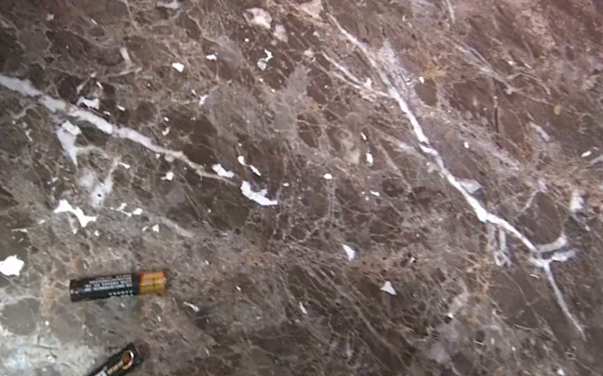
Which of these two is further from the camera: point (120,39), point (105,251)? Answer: point (120,39)
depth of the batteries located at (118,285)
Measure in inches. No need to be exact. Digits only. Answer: 6
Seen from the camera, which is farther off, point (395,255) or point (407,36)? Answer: point (407,36)
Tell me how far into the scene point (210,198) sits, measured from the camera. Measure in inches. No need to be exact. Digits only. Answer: 8
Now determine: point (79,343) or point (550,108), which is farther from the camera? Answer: point (550,108)
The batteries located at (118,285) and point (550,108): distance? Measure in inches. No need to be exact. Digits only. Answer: 12
